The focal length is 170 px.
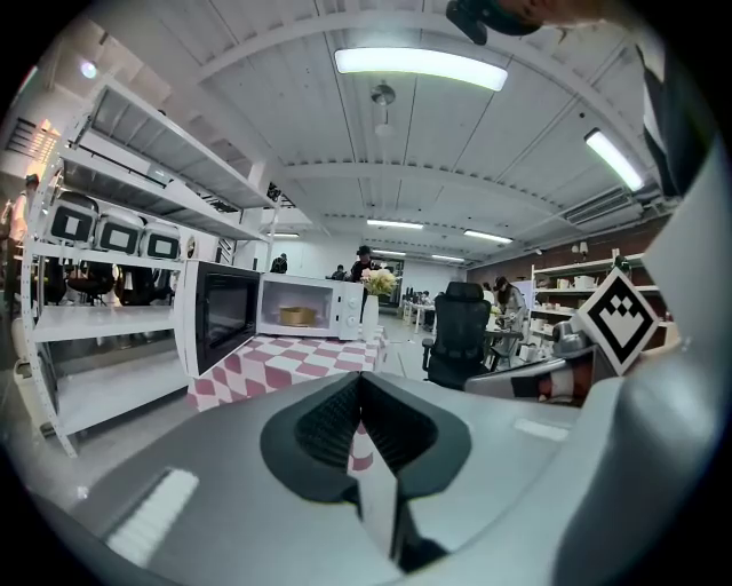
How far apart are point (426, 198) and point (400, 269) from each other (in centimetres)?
209.2

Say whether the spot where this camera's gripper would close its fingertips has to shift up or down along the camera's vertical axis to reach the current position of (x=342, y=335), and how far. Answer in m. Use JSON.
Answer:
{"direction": "down", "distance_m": 0.136}

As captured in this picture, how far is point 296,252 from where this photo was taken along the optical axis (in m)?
4.714

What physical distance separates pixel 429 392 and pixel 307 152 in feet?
9.875

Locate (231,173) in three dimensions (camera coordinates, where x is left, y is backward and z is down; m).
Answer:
(1.090, -1.067, -0.970)

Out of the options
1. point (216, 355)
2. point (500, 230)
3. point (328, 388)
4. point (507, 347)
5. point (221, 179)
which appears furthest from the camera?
point (500, 230)

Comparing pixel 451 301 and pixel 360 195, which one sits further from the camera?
pixel 360 195

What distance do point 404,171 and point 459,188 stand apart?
880 mm

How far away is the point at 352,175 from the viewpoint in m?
2.311

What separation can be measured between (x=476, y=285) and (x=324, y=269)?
3.904m

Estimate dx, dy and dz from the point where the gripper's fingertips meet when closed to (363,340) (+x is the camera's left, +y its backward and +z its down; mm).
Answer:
(7, -658, 178)

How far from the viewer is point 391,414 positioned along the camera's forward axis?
0.234 ft

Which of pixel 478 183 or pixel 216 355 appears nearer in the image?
pixel 216 355

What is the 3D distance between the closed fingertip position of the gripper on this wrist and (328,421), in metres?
0.050

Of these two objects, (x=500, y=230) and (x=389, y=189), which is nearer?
(x=389, y=189)

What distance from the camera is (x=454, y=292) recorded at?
1474 mm

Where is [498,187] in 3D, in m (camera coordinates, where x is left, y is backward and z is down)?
(-2.096, -2.038, -1.594)

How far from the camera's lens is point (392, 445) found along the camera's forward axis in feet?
0.223

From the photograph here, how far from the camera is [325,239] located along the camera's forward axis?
4.643 m

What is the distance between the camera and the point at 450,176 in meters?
2.123

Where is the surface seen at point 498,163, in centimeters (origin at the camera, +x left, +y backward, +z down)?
(-182.4, -165.7, -171.2)

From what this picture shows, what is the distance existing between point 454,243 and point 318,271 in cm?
375.6

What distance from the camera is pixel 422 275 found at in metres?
4.599

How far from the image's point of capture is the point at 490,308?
1.347m

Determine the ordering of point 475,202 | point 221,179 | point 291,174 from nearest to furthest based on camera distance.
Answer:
point 221,179 < point 291,174 < point 475,202

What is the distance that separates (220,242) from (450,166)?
4517 millimetres

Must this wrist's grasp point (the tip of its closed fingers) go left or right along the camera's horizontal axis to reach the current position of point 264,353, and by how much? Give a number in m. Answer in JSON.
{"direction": "left", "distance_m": 0.313}
